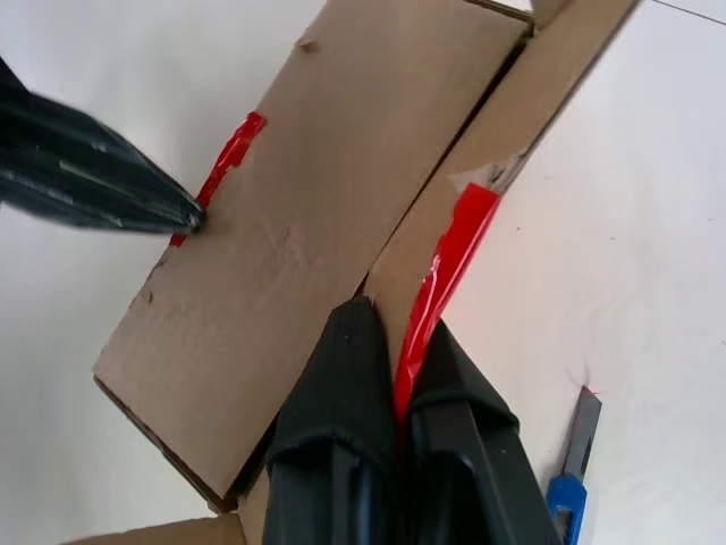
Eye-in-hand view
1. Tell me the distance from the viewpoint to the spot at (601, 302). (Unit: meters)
roughly 0.213 m
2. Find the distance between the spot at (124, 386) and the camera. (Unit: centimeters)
roughly 12.7 cm
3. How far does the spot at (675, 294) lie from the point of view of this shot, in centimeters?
roughly 20.7 cm
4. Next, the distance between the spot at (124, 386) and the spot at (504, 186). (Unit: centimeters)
roughly 11.7 cm
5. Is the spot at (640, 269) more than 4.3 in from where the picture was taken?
yes
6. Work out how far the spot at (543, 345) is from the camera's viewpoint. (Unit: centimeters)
roughly 21.4 cm
